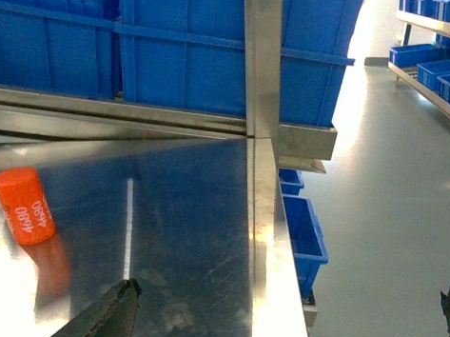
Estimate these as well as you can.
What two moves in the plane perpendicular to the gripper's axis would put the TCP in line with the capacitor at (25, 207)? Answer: 0.277 m to the left, 0.153 m down
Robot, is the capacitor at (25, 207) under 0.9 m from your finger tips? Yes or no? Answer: yes
